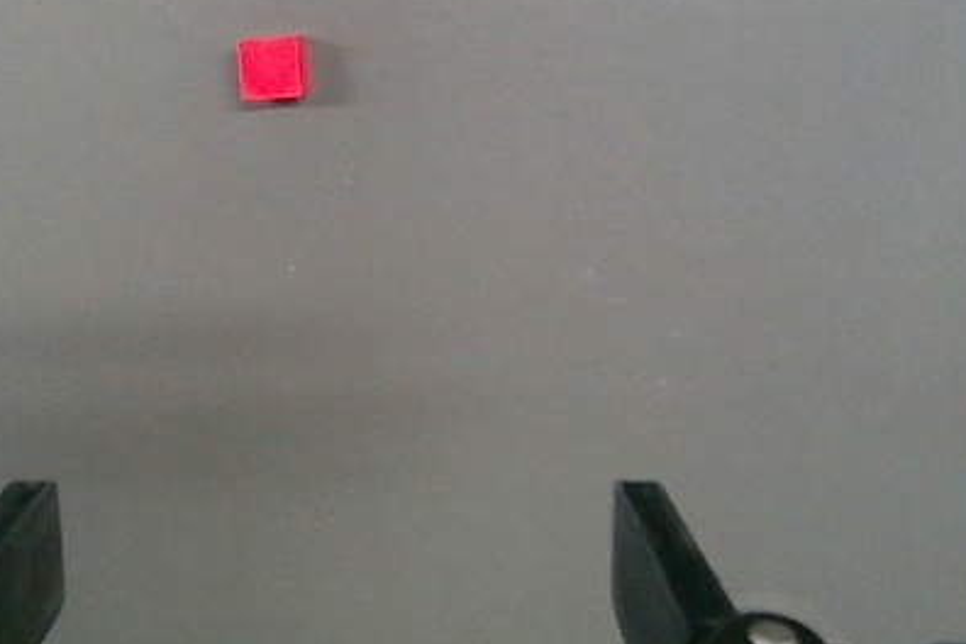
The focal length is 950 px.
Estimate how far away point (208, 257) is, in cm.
60.9
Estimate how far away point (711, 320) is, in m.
0.594
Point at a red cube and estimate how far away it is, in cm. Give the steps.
Location: (271, 64)
Opposite edges: (240, 68), (308, 68)
Apparent size = 308 - 240 = 68 px
Real size ≈ 4.2 cm
Depth = focal length × real size / apparent size = 950 × 4.2 / 68 = 58.7 cm
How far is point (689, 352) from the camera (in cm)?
59.8
